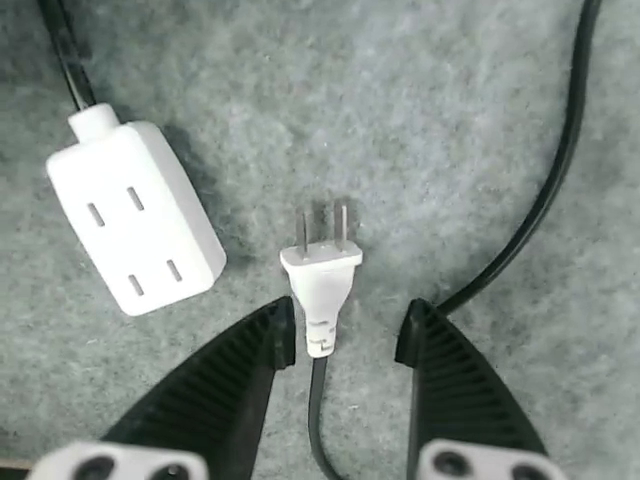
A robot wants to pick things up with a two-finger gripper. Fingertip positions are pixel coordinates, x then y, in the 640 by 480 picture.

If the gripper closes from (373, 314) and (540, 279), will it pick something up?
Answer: No

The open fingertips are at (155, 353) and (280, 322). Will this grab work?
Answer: No

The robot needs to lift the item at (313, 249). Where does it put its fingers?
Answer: [[264, 297], [396, 274]]

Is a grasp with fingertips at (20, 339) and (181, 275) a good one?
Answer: No

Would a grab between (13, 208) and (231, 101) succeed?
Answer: Yes

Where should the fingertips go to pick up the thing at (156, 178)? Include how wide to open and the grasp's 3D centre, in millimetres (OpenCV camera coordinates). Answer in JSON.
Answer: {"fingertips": [[55, 212], [215, 151]], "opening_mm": 52, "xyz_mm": [-57, -17, 131]}

